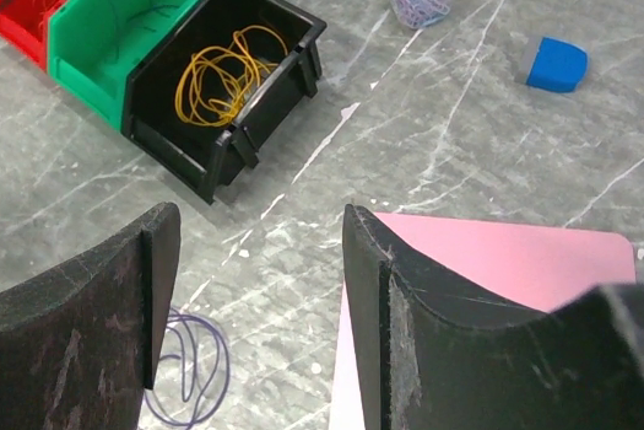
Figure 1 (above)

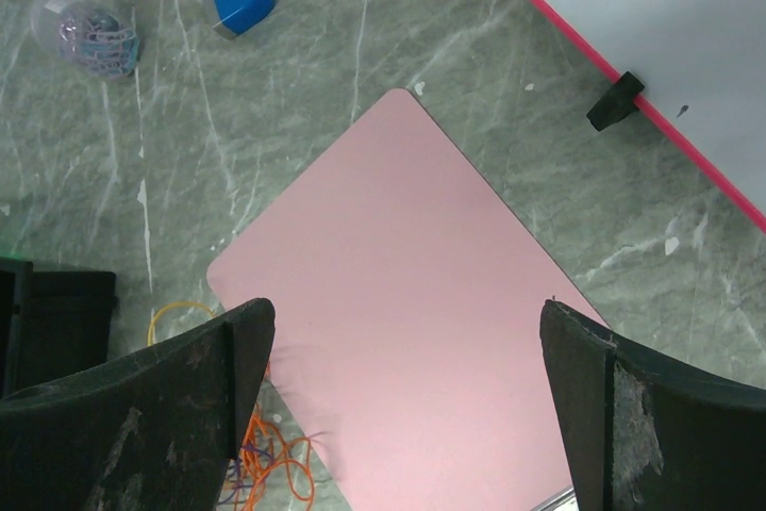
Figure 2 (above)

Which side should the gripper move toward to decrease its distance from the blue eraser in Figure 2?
left
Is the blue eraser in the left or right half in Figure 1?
right
